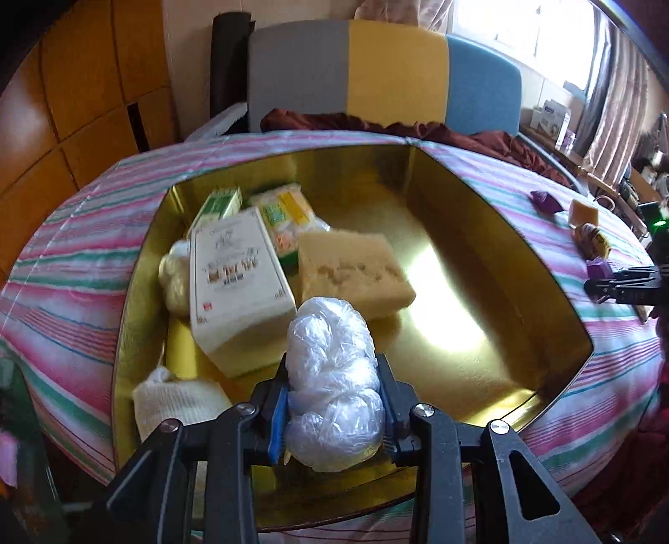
i need the depth for the tan sponge at x=351, y=272
Reply in plain English.
The depth is 15.3cm.
So which is further, the yellow snack pack at x=287, y=218 or the white carton at x=234, y=276? Reply in plain English.
The yellow snack pack, it's more distant.
Which of the two, the surface at x=182, y=108 or the green-and-white carton at x=220, y=205, is further from the camera? Reply in plain English.
Probably the surface at x=182, y=108.
For my depth test, please say which of the gold-lined box at x=480, y=268 and the surface at x=416, y=91 is the farther object. Reply in plain English.
The surface at x=416, y=91 is the farther one.
